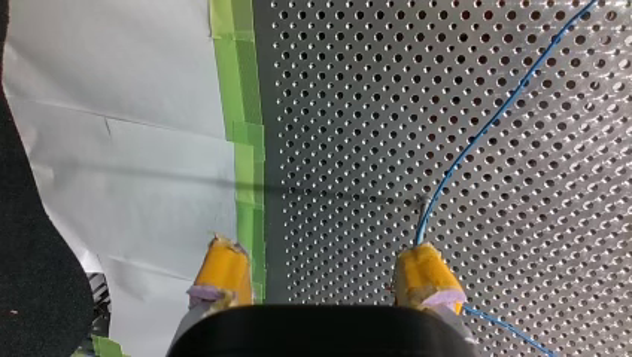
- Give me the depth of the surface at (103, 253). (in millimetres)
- 740 mm, roughly.
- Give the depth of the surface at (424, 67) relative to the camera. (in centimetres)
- 44.8 cm from the camera.
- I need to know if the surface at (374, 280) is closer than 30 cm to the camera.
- No.
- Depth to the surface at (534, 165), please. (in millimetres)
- Roughly 458 mm.
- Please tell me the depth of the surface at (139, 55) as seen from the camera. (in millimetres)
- It's 542 mm away.
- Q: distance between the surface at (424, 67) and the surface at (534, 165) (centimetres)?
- Somewhere around 15.0 cm.
